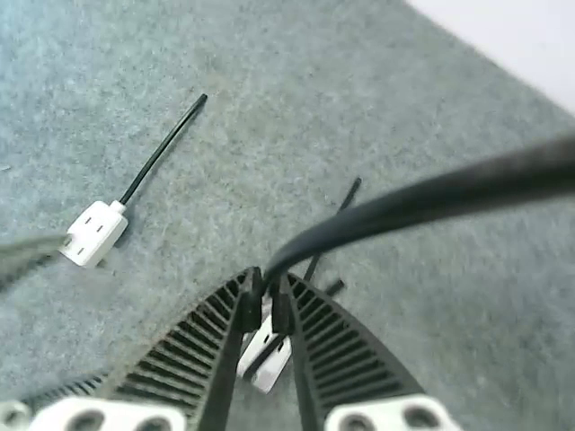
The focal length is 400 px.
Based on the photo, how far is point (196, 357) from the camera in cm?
9.0

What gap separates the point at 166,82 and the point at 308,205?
0.189 m

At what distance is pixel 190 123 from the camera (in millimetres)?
384

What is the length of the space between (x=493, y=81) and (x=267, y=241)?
283 mm

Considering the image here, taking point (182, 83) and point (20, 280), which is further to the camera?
point (182, 83)

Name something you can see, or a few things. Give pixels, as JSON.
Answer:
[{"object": "smooth black cord", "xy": [431, 201]}]

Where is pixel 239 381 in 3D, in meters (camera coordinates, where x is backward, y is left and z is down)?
(-0.303, 0.043, 0.123)

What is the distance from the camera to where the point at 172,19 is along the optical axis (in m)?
0.429

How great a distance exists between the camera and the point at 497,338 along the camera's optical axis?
1.058 feet

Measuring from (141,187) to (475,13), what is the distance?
0.347 m

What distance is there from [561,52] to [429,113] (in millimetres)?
117

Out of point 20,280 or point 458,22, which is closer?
point 20,280

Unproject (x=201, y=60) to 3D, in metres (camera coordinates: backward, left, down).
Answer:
(-0.412, 0.096, -0.157)

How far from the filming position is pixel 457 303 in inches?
13.04

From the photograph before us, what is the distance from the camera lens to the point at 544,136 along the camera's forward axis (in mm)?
393

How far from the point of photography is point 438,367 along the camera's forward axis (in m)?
0.313

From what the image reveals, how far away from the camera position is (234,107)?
39.2 cm
